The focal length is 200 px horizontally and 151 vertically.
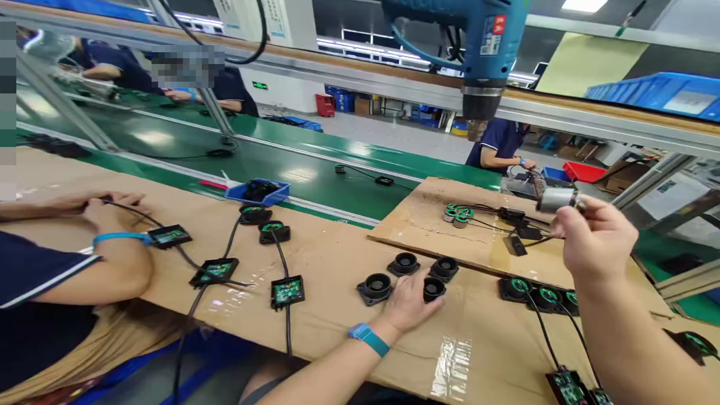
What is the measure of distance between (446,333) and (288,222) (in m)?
0.578

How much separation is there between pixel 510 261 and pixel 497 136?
0.955 metres

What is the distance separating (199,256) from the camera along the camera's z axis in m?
0.606

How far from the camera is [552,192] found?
185mm

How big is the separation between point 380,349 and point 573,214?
40.3 cm

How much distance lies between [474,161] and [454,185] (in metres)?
0.455

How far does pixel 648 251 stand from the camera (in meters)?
0.438

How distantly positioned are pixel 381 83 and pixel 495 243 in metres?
0.585

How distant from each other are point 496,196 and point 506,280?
513mm

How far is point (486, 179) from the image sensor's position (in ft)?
3.485

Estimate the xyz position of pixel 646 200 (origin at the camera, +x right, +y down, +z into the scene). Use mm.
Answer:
(1245, -25, 556)

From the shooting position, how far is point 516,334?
31.8cm

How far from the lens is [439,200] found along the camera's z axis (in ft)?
2.431

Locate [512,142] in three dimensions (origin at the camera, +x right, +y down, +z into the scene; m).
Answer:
(0.870, -0.485, 1.017)

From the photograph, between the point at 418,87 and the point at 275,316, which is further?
the point at 275,316

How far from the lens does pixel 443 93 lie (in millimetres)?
389

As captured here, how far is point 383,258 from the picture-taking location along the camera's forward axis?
21.48 inches

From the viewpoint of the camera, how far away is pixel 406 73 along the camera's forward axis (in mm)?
371

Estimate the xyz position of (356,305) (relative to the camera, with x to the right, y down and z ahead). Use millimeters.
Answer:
(-7, 286, 440)
